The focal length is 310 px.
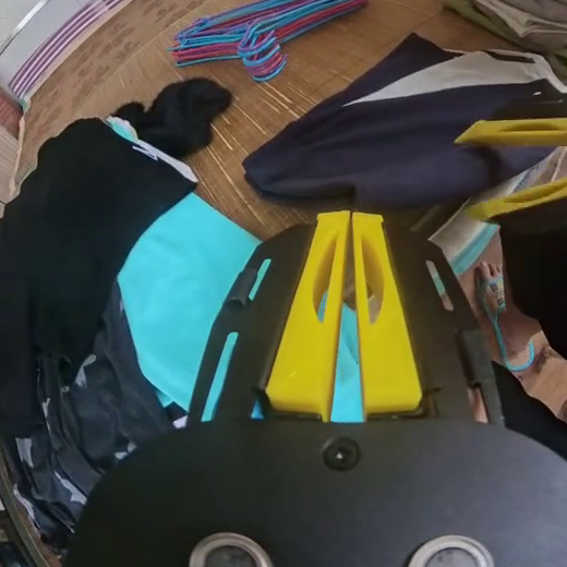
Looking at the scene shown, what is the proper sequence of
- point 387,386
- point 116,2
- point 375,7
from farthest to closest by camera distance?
point 116,2, point 375,7, point 387,386

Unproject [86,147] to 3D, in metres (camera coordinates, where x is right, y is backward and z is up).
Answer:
(-0.321, -0.410, 0.188)

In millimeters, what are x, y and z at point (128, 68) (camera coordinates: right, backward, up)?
(-531, -762, 622)

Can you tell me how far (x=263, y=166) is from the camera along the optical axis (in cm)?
39.3

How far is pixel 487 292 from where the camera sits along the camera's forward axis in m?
0.71

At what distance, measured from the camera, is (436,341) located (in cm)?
7.1

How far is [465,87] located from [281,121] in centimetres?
27.8

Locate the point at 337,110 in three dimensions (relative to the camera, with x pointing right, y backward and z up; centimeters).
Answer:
(6.5, -36.0, 22.7)

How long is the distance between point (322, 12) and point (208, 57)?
0.899 feet

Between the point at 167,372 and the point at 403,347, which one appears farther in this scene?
the point at 167,372

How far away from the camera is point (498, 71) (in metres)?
0.28

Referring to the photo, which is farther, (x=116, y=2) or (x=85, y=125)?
(x=116, y=2)

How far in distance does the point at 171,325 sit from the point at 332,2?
0.60 metres

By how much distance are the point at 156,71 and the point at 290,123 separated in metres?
0.55

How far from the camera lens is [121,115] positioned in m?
0.54

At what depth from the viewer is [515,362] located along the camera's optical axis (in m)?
0.69

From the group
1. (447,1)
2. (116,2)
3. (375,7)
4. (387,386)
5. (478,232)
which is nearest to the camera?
(387,386)

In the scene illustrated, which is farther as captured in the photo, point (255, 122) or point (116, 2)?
point (116, 2)

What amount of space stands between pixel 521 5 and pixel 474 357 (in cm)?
56.3

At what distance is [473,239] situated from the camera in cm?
27.9

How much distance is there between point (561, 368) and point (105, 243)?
3.462 feet

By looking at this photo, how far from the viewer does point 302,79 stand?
445 mm

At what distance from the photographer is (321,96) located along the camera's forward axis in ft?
1.36
